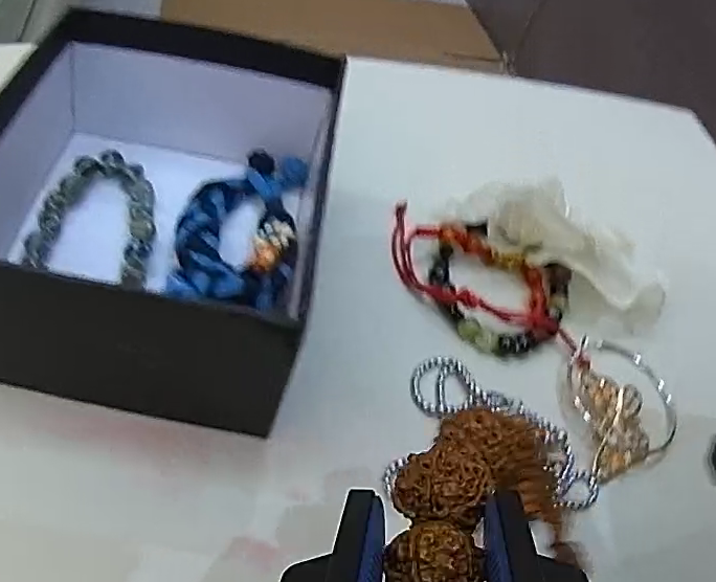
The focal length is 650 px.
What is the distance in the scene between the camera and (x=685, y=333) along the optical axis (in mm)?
257

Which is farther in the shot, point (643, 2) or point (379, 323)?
point (643, 2)

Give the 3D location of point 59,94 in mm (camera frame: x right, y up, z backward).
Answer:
(-109, 72, -207)

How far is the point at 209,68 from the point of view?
0.217 m

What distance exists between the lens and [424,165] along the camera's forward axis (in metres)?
0.279

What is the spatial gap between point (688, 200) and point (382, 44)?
96.0 cm

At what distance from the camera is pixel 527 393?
0.720ft

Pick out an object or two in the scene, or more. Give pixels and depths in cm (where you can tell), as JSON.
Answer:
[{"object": "white round table", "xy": [25, 556], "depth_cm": 14.4}, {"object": "blue braided bracelet", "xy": [235, 231]}, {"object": "brown chunky seed-bead bracelet", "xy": [435, 561]}, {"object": "grey link bracelet", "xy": [95, 216]}]

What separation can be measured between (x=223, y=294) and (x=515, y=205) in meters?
0.109

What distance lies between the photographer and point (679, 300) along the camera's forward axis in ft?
0.883

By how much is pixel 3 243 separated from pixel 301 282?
10.9 cm

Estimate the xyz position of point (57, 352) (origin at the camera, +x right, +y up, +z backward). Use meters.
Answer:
(-0.080, -0.015, -0.156)

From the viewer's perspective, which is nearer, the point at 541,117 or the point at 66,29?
the point at 66,29

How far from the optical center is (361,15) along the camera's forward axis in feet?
4.032

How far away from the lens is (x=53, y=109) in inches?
8.20

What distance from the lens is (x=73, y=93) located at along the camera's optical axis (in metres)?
0.221

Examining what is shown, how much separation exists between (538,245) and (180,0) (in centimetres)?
111.8
